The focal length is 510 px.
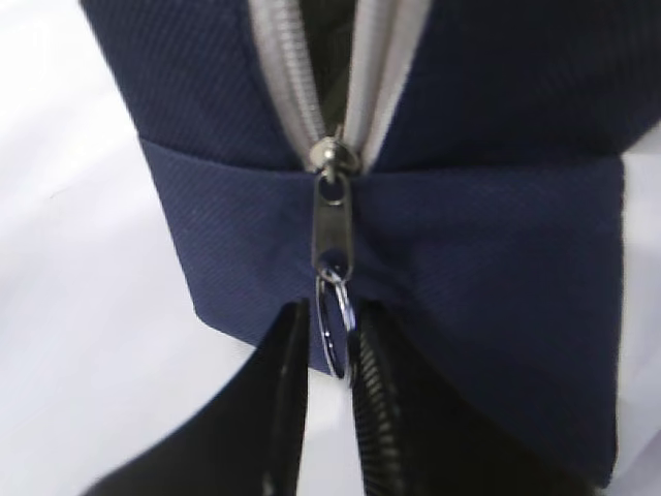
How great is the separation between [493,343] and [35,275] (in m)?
0.214

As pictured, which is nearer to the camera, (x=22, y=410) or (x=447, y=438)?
(x=447, y=438)

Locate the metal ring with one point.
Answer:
(336, 335)

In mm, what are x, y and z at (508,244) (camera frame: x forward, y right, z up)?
(100, 34, -3)

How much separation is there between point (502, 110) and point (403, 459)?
5.4 centimetres

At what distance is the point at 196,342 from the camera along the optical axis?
19.3cm

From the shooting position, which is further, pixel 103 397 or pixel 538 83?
pixel 103 397

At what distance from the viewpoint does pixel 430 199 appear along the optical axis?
9.7 cm

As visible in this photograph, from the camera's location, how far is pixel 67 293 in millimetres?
225

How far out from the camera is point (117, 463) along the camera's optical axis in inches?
6.44

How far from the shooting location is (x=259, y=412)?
7.4 cm

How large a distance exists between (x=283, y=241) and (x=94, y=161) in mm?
233

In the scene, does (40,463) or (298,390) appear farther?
(40,463)

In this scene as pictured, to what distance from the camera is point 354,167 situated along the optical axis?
9.6 cm

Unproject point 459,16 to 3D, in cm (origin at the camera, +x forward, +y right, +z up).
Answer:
(6.7, 1.7, 2.8)

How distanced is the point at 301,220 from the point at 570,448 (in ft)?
0.289

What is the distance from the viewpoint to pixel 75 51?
0.446 metres

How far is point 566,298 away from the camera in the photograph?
10.5 centimetres
